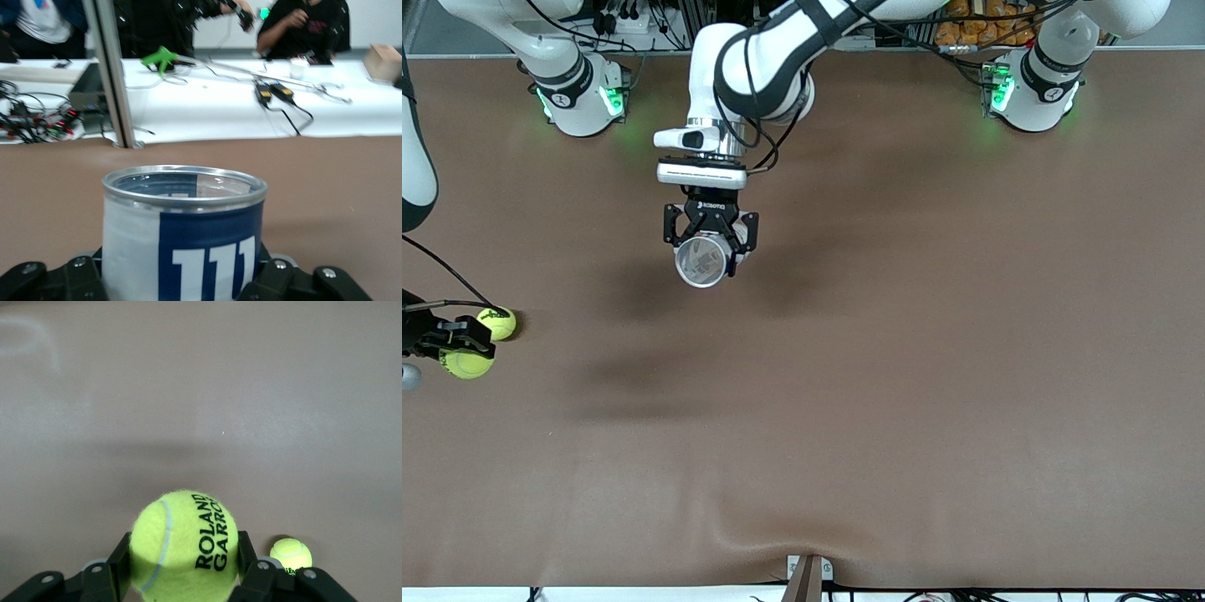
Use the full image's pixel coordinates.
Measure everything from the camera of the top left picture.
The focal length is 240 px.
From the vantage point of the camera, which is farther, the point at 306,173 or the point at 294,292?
the point at 306,173

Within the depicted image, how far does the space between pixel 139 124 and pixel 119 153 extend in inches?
6.98

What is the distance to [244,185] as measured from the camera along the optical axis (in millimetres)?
158

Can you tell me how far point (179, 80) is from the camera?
1.024 metres

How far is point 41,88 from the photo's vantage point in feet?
3.126

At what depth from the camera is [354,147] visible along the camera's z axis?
677 millimetres

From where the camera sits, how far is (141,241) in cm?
9.9

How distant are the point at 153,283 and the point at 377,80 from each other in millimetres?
1315

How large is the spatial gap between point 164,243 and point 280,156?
0.588 metres

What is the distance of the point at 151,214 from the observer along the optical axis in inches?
3.80

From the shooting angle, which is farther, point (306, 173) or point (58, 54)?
point (58, 54)

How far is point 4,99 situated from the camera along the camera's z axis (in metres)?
0.858

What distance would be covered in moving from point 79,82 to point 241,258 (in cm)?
75.4

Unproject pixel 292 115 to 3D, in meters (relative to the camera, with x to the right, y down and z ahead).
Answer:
(0.304, -0.130, 0.827)

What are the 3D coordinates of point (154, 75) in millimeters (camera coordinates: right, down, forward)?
(-212, -339, 1060)

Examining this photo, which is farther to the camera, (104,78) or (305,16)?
(305,16)

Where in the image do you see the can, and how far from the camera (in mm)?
(183, 239), 97 mm

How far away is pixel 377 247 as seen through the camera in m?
0.445
